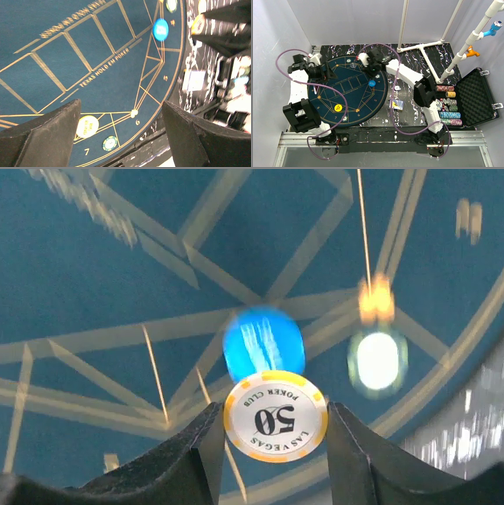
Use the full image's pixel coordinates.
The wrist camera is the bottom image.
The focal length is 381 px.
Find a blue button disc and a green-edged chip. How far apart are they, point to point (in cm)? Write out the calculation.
Blue button disc: pixel (263, 343), depth ≈ 23.8 cm
Green-edged chip: pixel (377, 360), depth ≈ 25.0 cm
Difference across the image ≈ 7.5 cm
Depth difference = 25.0 - 23.8 = 1.2 cm
Distance = √(difference across the image² + depth difference²) = √(7.5² + 1.2²) = 7.6 cm
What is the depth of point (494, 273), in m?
0.24
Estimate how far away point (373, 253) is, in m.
0.23
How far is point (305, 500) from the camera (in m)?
0.27
